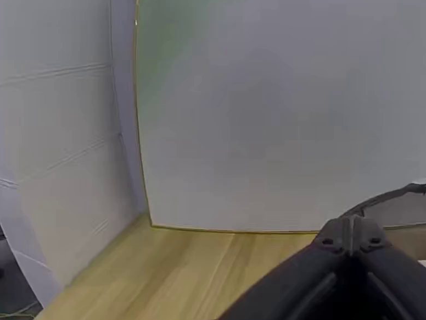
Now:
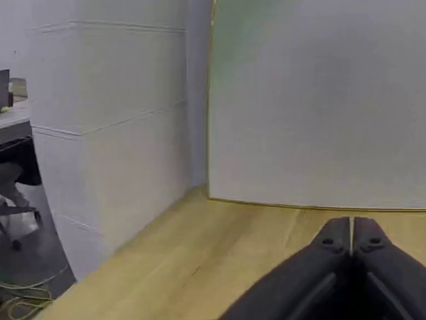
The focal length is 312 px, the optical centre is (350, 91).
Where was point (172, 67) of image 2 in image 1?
[102, 102]
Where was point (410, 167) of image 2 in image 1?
[338, 189]
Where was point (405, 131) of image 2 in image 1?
[330, 153]
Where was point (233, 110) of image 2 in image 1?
[162, 141]
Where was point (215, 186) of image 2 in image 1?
[155, 214]
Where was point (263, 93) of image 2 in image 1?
[188, 122]
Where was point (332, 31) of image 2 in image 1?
[248, 55]
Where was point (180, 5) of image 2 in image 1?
[104, 39]
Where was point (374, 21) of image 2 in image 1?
[291, 42]
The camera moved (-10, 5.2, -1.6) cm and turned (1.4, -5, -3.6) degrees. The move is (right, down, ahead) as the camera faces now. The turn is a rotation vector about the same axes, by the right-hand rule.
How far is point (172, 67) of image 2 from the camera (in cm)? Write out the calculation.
In image 1: (102, 102)
Lens distortion: too large to triangulate
Estimated depth ≈ 55.6 cm
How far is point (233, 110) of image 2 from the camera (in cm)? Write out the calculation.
In image 1: (162, 141)
Lens distortion: too large to triangulate
Estimated depth ≈ 58.8 cm
